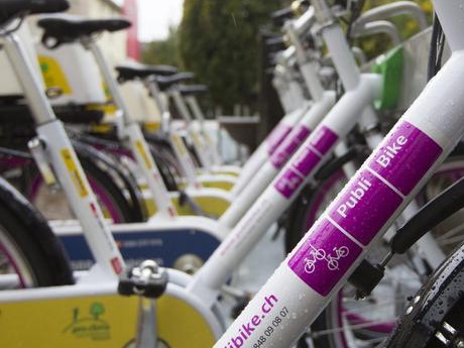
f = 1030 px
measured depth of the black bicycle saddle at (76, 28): 295.5 centimeters
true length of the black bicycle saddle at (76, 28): 25.0 centimeters
